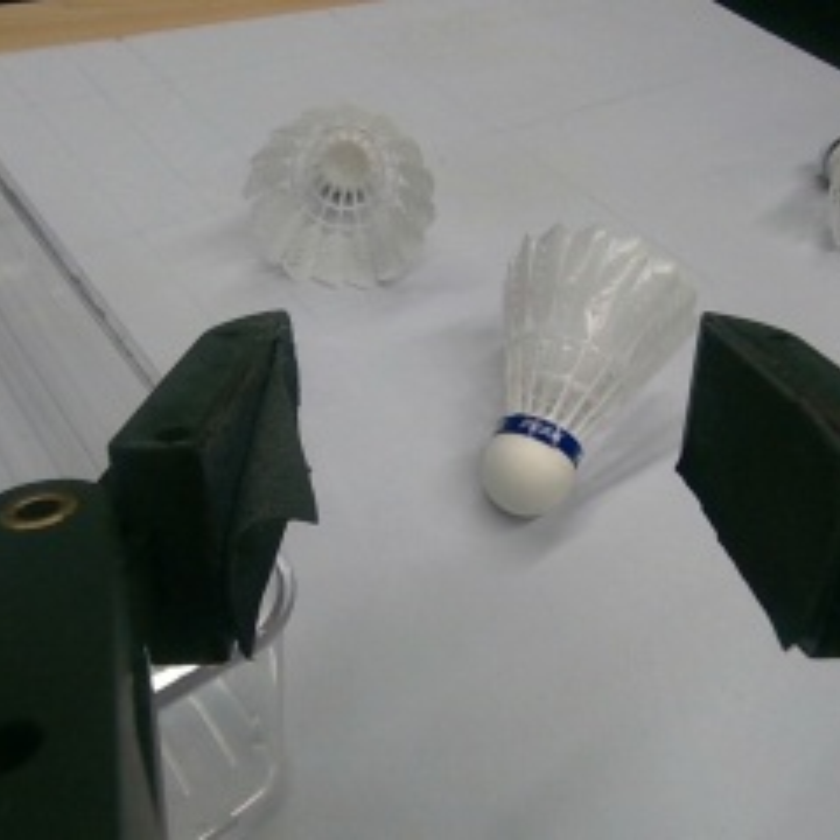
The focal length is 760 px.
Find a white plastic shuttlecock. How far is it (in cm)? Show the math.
Pixel: (600, 299)
Endpoints: (493, 435), (640, 244)
Size in pixels = sqrt((640 - 493)^2 + (435 - 244)^2) = 241 px
Actual size ≈ 6.8 cm
Depth = focal length * actual size / size in pixels = 760 * 6.8 / 241 = 21.4 cm
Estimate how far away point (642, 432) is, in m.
0.25
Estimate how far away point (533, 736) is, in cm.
17.7
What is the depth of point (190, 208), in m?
0.29
